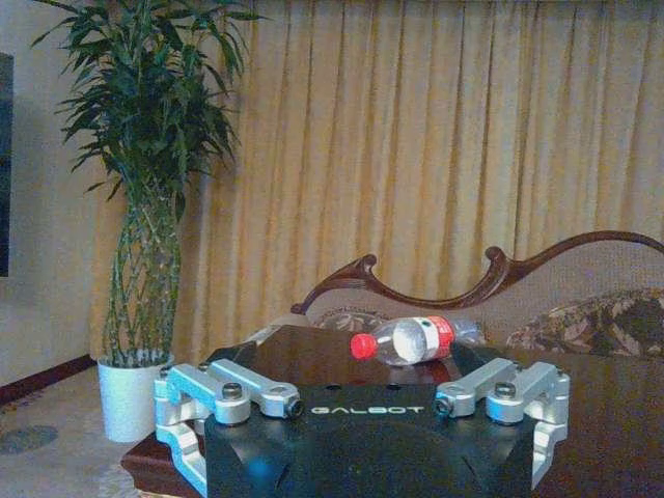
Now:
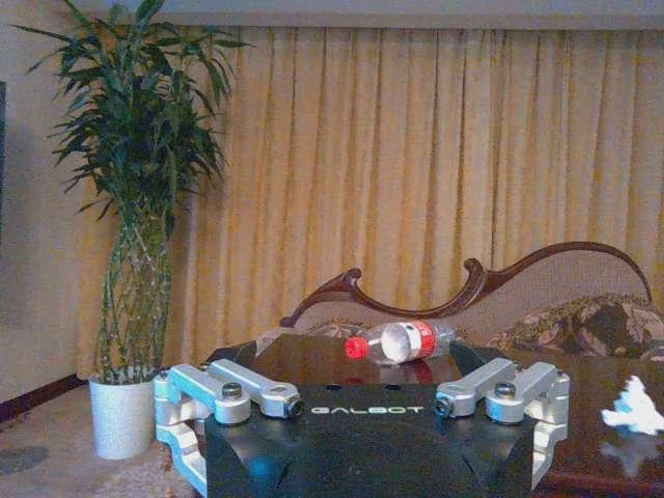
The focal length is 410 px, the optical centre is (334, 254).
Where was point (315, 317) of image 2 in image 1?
[328, 305]
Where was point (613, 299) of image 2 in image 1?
[649, 293]
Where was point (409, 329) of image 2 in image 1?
[425, 325]
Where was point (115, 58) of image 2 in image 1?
[124, 31]
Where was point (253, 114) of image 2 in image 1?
[268, 93]
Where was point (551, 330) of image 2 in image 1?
[578, 325]
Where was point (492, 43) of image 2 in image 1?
[523, 15]
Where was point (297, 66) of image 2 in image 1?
[314, 42]
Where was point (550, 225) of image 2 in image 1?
[579, 213]
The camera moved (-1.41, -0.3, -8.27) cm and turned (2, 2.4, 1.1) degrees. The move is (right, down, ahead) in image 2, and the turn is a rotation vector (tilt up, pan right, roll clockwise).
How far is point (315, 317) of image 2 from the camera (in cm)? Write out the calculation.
In image 1: (328, 305)
Lens distortion: small
Corrected for the turn = (328, 305) rotated by (-2, -2.4, -1.1) degrees = (312, 320)
Parallax in x = 312 − 315 = -3 px, too small to triangulate
Estimated depth ≈ 191.1 cm
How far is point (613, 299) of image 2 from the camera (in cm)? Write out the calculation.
In image 1: (649, 293)
Lens distortion: small
Corrected for the turn = (649, 293) rotated by (-2, -2.4, -1.1) degrees = (624, 300)
Parallax in x = 624 − 613 = 11 px
Pixels from centre = 624 − 334 = 290 px
Depth = (focal length × move right − pixels from centre × move ahead) ÷ parallax = (410 × (-1.41) − 290 × (-8.27)) ÷ 11 = (-578.1 − (-2398.3)) ÷ 11 = 1820.2 ÷ 11 = 165.5 cm
